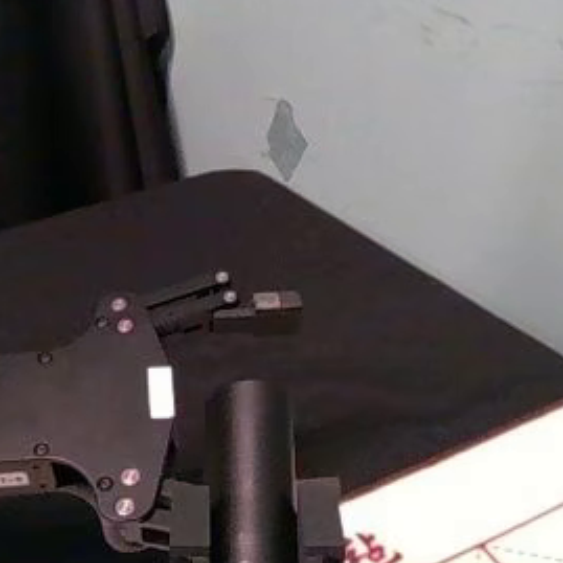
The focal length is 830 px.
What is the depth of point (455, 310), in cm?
52.9
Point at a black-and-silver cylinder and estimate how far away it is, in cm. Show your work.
Pixel: (250, 428)
Edges: (211, 531), (295, 529)
Size in pixels = sqrt((295 - 211)^2 + (531 - 529)^2) = 84 px
Physical size ≈ 1.6 cm
Depth = focal length * physical size / size in pixels = 830 * 1.6 / 84 = 15.8 cm
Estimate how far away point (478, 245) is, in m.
0.528
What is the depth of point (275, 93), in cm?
71.4
